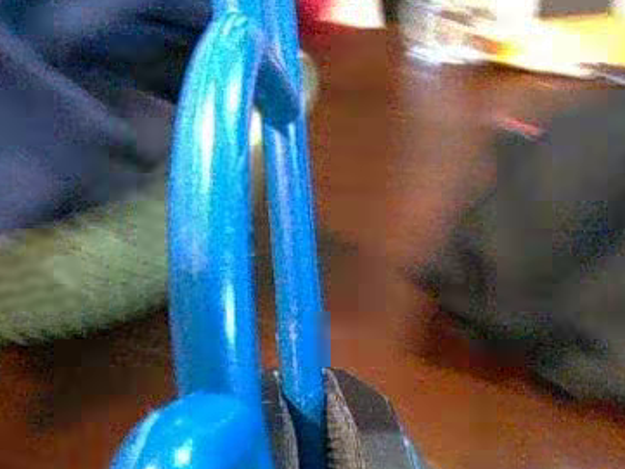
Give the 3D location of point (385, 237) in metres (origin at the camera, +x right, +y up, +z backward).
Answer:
(0.040, -0.002, -0.405)

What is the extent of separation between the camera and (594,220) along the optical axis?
0.306 meters

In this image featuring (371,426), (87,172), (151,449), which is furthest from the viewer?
(87,172)

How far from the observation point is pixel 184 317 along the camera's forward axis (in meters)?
0.066

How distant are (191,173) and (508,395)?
0.256 meters

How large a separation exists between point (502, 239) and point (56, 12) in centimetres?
20.0

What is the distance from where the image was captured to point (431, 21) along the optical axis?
0.654 meters

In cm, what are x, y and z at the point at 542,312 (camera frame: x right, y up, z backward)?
(9.2, -3.2, -29.8)

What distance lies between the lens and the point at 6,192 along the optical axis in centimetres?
22.7

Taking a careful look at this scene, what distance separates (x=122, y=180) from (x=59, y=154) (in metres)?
0.033

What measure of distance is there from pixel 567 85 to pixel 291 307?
1.880ft

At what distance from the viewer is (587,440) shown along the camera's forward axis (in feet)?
0.903

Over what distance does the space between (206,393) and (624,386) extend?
0.839 feet

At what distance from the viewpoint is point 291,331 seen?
4.05 inches

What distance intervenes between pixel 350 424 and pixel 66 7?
21.9 cm

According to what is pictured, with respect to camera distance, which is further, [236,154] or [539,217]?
[539,217]

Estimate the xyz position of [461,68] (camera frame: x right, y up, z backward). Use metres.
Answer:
(0.133, 0.151, -0.673)

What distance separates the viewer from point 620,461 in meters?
0.267

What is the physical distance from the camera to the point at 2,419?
285 mm

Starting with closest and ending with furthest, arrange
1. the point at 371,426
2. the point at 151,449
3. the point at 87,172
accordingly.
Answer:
the point at 151,449 → the point at 371,426 → the point at 87,172

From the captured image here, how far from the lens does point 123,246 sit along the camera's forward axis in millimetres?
280

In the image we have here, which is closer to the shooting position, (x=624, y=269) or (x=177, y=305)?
(x=177, y=305)
